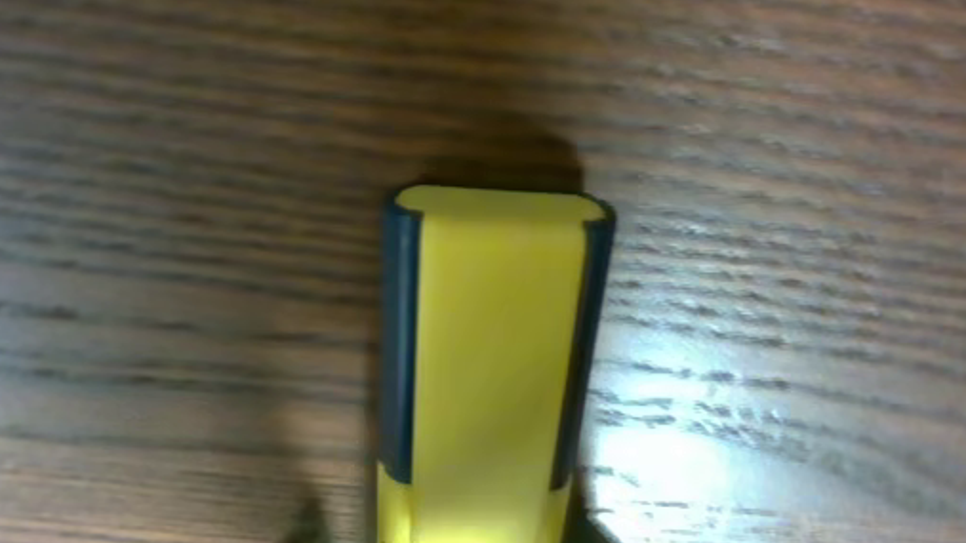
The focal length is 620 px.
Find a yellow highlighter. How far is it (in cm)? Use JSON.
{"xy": [496, 254], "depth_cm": 6.1}
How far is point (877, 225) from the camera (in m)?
0.07
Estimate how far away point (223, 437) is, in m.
0.09
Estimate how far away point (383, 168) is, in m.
0.07
